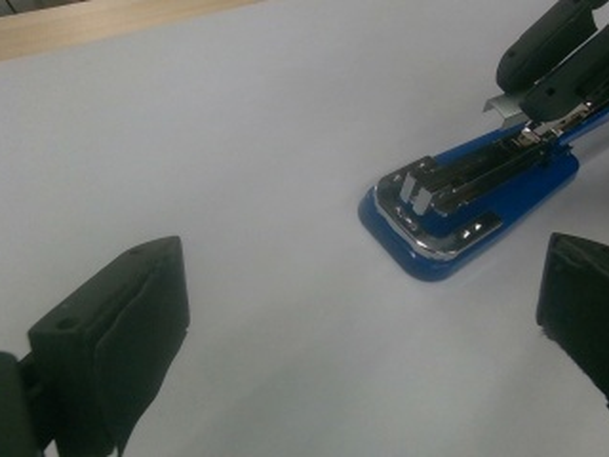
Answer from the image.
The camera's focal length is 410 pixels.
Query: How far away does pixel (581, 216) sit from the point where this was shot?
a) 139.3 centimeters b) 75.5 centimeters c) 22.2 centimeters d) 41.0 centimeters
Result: c)
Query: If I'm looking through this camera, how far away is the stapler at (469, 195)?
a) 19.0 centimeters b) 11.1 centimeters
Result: a)
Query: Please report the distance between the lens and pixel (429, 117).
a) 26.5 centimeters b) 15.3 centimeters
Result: a)
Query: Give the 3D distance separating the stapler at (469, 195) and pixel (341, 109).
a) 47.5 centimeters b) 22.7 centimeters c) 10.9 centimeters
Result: c)
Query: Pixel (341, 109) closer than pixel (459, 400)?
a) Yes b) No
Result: b)
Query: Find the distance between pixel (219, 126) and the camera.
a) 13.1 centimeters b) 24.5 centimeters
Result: b)
